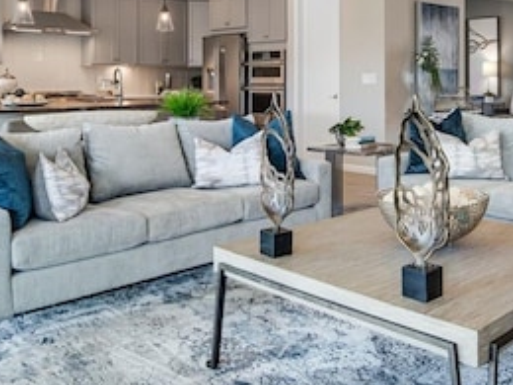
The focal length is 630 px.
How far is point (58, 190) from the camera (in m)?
3.000
